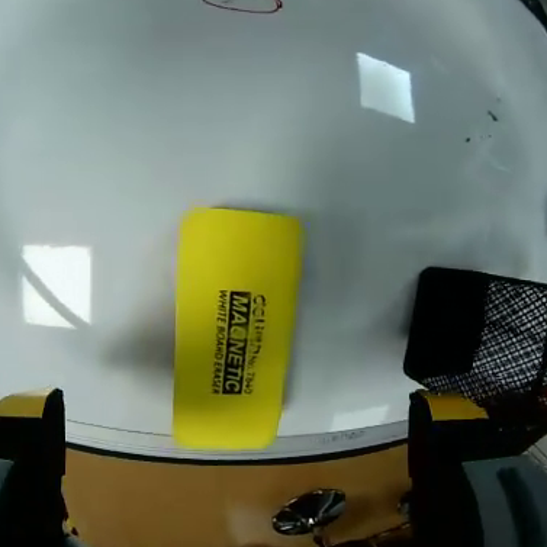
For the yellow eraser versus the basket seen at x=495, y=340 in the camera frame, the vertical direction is up.
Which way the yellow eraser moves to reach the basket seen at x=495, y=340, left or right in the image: right.
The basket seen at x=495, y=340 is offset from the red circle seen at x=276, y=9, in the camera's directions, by 14.4cm right, 20.4cm down and 0.4cm forward.
